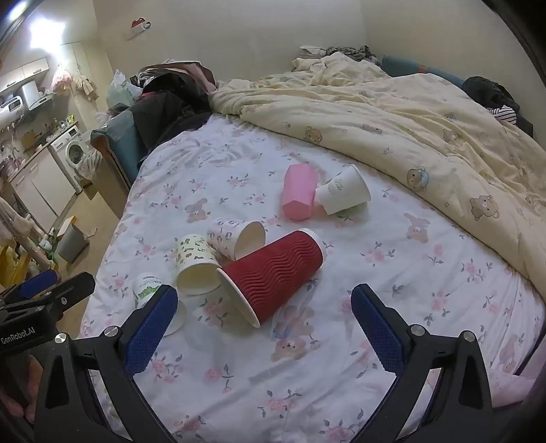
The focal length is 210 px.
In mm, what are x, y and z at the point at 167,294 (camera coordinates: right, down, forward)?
(-57, 40, 100)

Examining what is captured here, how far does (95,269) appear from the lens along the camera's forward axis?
3.124ft

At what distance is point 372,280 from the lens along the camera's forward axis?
266mm

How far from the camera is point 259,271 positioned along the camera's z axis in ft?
0.753

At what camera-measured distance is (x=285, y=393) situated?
0.176m

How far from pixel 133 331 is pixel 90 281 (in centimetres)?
9.9

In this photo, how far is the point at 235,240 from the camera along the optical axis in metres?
0.279

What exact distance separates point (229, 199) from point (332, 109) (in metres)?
0.383

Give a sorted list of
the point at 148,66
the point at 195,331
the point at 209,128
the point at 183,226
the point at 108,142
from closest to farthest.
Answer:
the point at 195,331 → the point at 183,226 → the point at 108,142 → the point at 209,128 → the point at 148,66

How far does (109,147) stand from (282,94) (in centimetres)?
63.9

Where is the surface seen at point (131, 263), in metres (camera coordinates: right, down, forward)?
(-0.272, 0.080, 0.336)

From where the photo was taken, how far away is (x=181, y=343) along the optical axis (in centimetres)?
23.6

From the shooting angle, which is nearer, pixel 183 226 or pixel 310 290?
pixel 310 290

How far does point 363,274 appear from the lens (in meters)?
0.277

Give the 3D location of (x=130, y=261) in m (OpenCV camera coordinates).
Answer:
(-0.276, 0.076, 0.338)

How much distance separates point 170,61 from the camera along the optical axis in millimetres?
1103

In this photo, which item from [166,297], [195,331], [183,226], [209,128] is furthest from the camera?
[209,128]

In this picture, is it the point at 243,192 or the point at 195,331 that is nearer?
the point at 195,331

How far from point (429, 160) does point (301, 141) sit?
34.4 cm

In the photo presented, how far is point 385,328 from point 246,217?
341 millimetres

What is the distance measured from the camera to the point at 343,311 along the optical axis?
24.6 cm

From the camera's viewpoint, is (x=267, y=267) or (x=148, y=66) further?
(x=148, y=66)

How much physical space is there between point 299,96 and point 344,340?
0.786m
